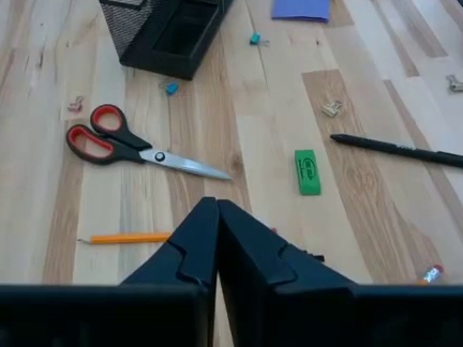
From the camera's point of view, which way should the gripper move to reach the green eraser, right or left?

Right

To grab the scissors, should the operator jog the gripper to the right or left, as seen in the camera image?

Left

If the wrist camera rolled 180 degrees about its lens axis, on which side of the scissors would the green eraser appear, right or left?

Left

